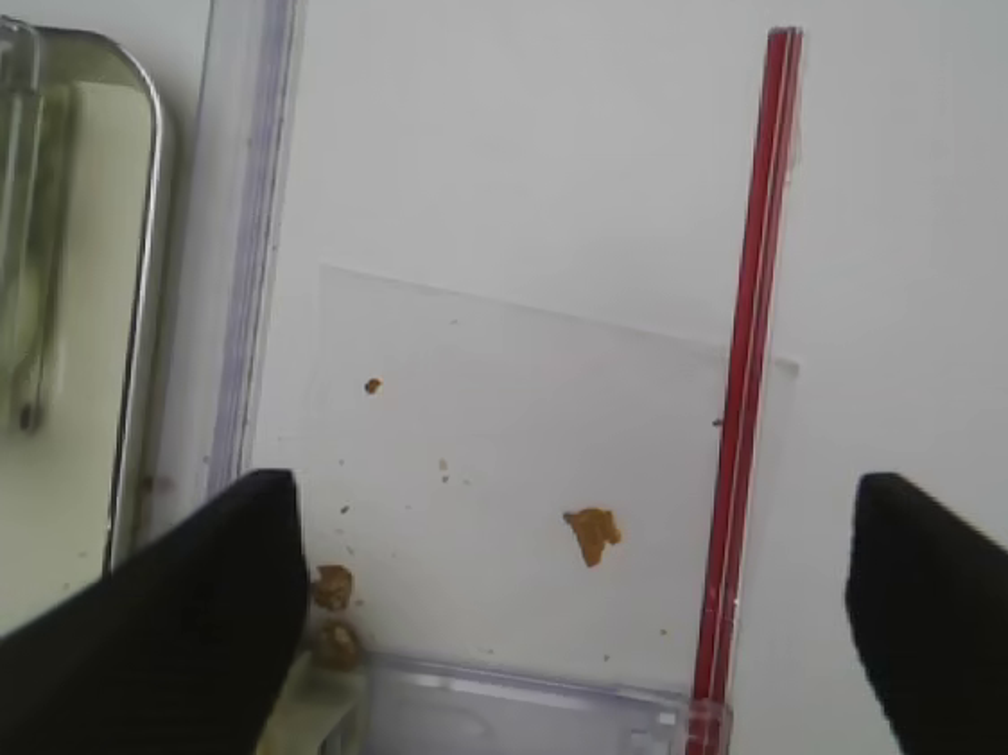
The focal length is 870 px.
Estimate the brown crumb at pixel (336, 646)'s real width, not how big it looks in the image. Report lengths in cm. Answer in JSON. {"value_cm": 1.4}
